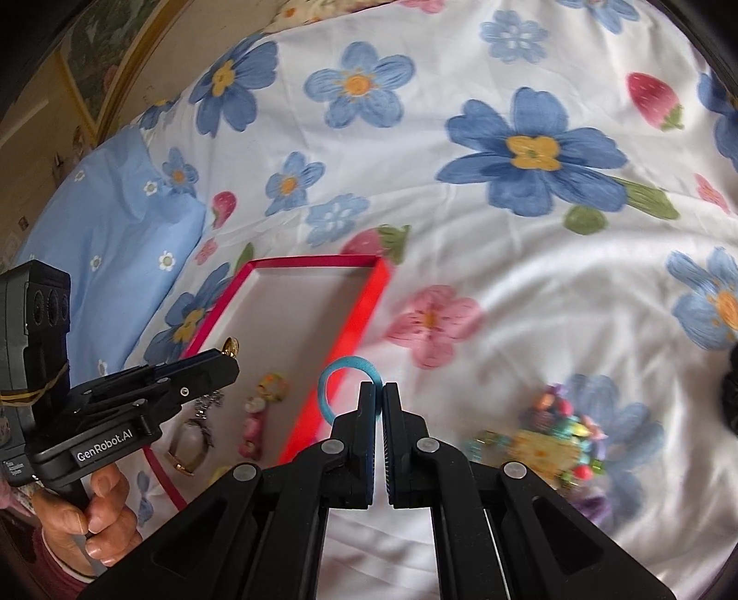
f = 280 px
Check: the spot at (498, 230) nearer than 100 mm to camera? no
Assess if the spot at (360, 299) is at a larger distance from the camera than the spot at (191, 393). yes
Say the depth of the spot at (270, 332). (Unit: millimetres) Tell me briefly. The spot at (270, 332) is at a depth of 288 mm.
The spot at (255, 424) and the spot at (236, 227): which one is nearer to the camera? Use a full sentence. Measured from the camera, the closer of the spot at (255, 424) and the spot at (236, 227) is the spot at (255, 424).
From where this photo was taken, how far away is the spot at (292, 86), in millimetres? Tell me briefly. The spot at (292, 86) is at a depth of 359 mm.
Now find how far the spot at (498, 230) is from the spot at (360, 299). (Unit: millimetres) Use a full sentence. The straight-line distance between the spot at (360, 299) and the spot at (498, 230) is 156 mm.
